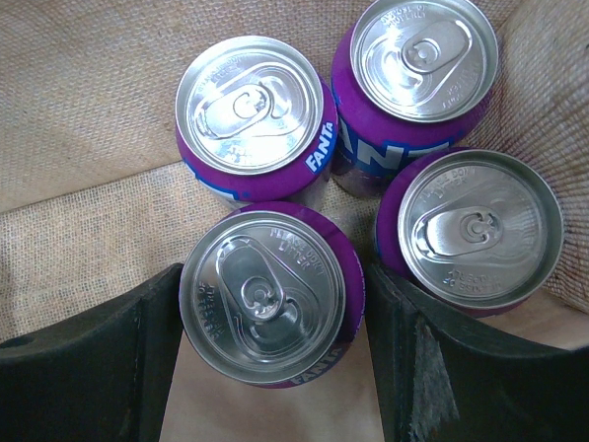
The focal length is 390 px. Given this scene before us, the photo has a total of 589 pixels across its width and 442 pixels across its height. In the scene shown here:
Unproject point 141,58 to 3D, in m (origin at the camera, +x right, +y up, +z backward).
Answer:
(-0.064, 0.068, -0.164)

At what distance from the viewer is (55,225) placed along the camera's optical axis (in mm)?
248

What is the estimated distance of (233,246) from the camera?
0.415ft

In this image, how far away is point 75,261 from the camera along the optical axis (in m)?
0.243

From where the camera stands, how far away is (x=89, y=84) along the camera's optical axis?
0.167 meters

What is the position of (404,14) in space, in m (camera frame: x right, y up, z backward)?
(0.041, 0.076, -0.143)

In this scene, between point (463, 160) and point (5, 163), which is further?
point (5, 163)

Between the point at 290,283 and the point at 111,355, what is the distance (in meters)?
0.058

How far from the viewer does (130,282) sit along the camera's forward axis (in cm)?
24.1

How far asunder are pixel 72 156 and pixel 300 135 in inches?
5.64

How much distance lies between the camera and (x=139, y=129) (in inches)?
8.23

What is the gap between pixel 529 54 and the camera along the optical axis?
0.126 meters

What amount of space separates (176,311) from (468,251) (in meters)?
0.098

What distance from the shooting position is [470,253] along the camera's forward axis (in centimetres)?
12.8

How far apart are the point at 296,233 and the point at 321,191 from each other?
0.191 feet

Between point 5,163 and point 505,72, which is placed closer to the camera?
point 505,72

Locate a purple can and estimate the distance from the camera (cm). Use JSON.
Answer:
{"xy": [264, 298], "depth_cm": 12.3}

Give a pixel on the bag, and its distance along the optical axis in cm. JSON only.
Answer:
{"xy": [72, 96], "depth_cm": 17.0}

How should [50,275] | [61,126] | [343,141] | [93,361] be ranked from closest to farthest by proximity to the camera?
[93,361]
[343,141]
[61,126]
[50,275]
